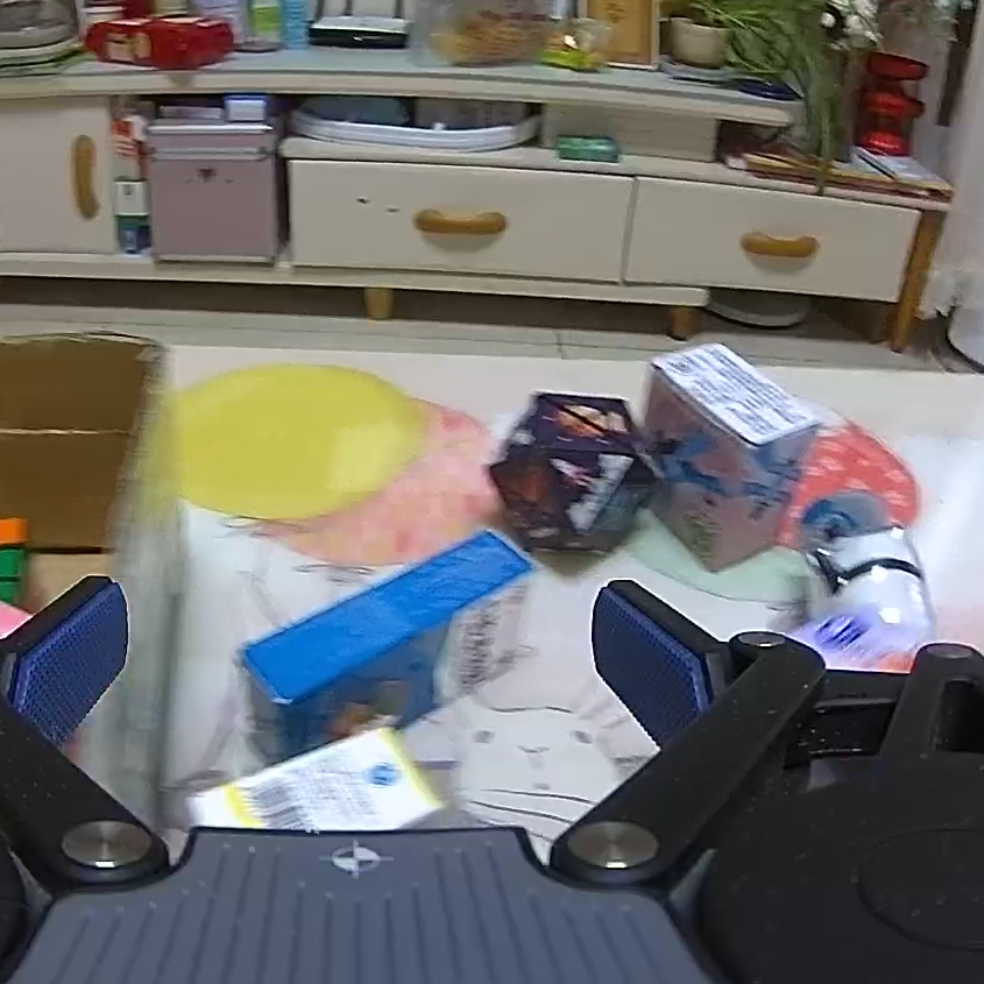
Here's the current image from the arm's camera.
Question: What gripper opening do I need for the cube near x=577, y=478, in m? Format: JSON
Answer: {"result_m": 0.066}

